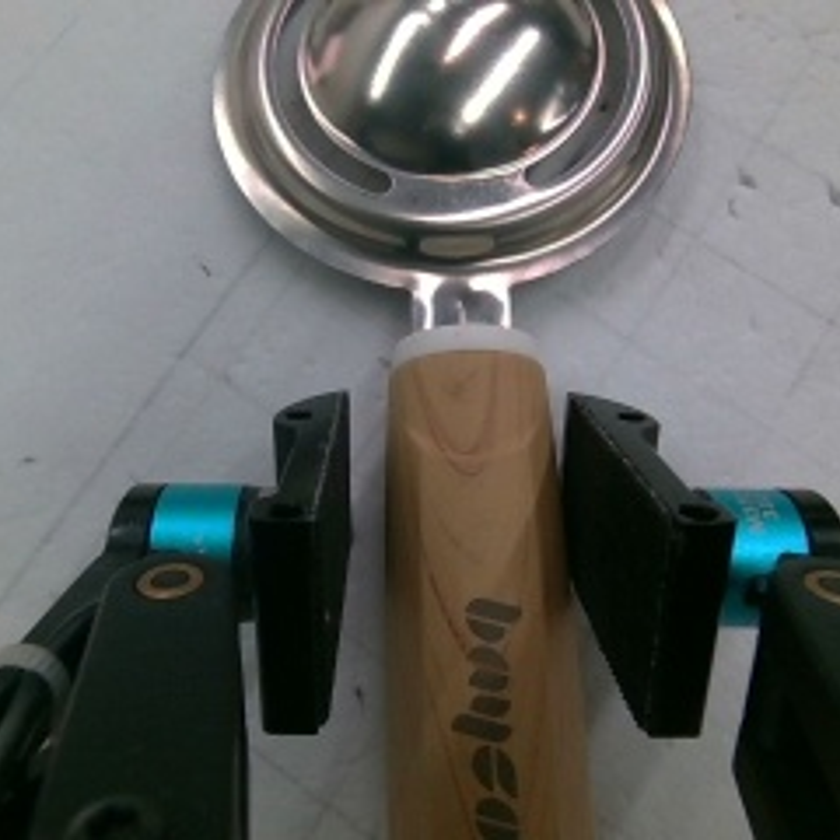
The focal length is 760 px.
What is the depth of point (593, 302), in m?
0.12
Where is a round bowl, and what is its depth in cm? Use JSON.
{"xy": [449, 120], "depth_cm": 10.3}
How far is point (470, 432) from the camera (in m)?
0.08
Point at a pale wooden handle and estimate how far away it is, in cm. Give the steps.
Position in the image: (481, 579)
Endpoints: (385, 596), (567, 592)
Span in pixels = √((567 - 385)² + (596 - 592)²) = 182 px
Real span ≈ 2.0 cm
Depth = focal length × real span / span in pixels = 760 × 2.0 / 182 = 8.4 cm
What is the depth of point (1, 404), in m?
0.11
